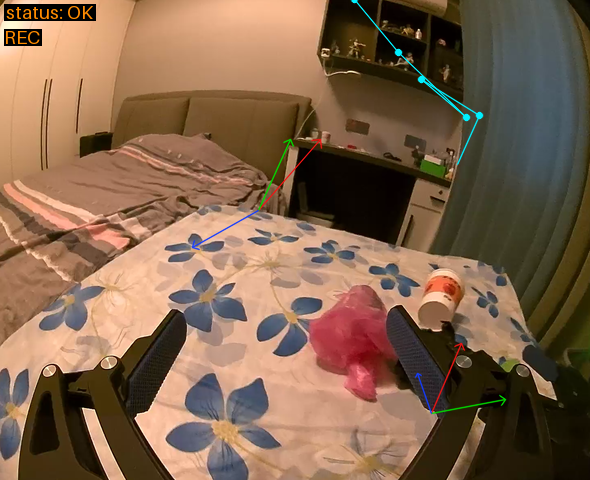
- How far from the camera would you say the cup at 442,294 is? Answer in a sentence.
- Looking through the camera, the cup at 442,294 is about 290 mm away.
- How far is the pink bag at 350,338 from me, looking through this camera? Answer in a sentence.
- The pink bag at 350,338 lies at roughly 210 mm from the camera.
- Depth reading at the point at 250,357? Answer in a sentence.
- The range from the camera to the point at 250,357 is 225 mm.
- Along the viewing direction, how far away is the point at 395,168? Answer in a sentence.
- The point at 395,168 has a depth from the camera of 1204 mm.
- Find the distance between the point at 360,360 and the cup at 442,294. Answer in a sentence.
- The point at 360,360 and the cup at 442,294 sit about 162 mm from each other.
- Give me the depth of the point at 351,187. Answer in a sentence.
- The camera is separated from the point at 351,187 by 1495 mm.
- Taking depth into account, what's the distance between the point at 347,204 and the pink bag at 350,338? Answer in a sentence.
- The real-world distance between the point at 347,204 and the pink bag at 350,338 is approximately 1408 mm.
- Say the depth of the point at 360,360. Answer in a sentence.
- Relative to the camera, the point at 360,360 sits at a depth of 217 mm.
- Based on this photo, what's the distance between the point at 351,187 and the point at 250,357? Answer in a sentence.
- Taking depth into account, the point at 351,187 and the point at 250,357 are 1403 mm apart.
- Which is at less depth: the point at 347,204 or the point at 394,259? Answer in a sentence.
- Of the point at 347,204 and the point at 394,259, the shallower in depth is the point at 394,259.
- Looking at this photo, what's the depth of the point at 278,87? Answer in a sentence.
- Measured from the camera, the point at 278,87 is 1606 mm away.
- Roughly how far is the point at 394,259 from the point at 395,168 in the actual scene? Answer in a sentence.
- The real-world distance between the point at 394,259 and the point at 395,168 is approximately 891 mm.
